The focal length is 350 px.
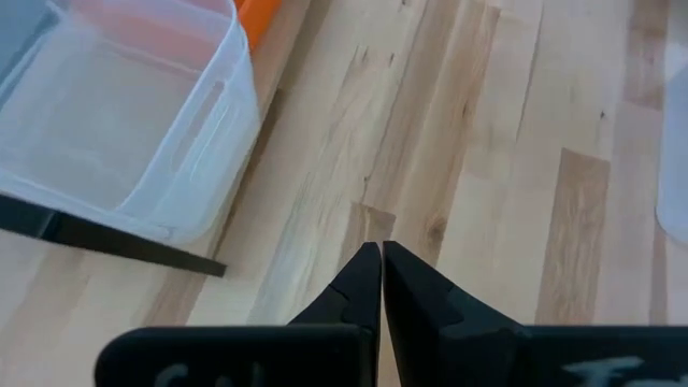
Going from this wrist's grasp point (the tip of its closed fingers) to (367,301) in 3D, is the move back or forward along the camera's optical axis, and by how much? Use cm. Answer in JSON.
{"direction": "back", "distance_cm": 4.3}

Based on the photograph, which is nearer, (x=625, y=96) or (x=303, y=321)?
(x=303, y=321)

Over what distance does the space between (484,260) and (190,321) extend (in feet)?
0.80

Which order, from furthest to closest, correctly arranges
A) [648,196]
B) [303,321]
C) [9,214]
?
1. [648,196]
2. [9,214]
3. [303,321]

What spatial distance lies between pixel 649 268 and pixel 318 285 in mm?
284

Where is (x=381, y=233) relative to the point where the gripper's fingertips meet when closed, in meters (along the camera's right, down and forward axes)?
(0.019, 0.012, 0.188)

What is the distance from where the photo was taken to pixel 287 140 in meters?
0.32

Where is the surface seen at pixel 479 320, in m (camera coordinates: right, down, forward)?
(0.023, 0.021, 0.059)

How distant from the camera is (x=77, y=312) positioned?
0.886 ft

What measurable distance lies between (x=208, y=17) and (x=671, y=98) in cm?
44.2

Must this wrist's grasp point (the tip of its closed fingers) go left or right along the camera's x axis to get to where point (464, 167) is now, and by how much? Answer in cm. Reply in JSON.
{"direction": "right", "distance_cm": 9.8}

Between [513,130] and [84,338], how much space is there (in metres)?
0.41

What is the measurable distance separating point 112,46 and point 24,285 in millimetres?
211

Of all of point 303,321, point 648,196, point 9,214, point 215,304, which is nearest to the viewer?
point 303,321

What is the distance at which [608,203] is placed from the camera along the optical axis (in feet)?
1.03

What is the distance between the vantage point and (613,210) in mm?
311

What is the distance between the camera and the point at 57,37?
310 millimetres

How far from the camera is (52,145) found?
0.29 metres

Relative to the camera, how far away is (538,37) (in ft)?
1.21

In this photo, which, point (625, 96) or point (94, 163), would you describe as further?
point (625, 96)

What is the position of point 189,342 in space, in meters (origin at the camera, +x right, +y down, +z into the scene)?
(-0.016, 0.015, 0.035)

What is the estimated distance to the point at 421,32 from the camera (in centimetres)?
36.5

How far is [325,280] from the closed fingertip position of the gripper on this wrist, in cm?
18.4

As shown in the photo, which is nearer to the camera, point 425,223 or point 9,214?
point 9,214

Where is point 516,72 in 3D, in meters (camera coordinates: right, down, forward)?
(0.173, -0.128, 0.353)

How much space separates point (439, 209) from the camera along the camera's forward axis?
0.31 meters

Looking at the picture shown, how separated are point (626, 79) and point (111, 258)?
517 mm
